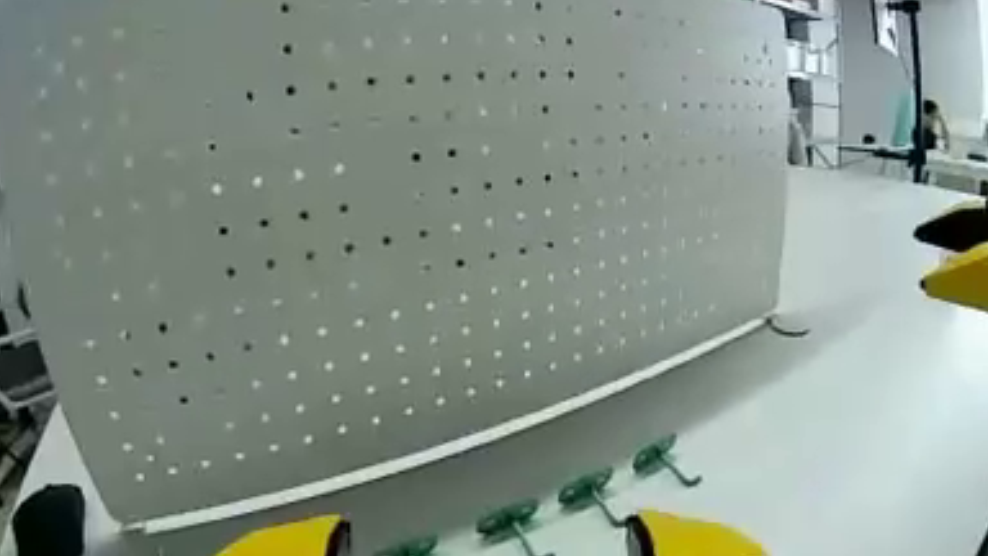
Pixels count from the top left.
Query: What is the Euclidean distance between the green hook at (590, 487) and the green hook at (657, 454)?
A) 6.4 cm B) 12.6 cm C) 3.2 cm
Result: A
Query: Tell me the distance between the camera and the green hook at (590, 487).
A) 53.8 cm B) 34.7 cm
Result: B
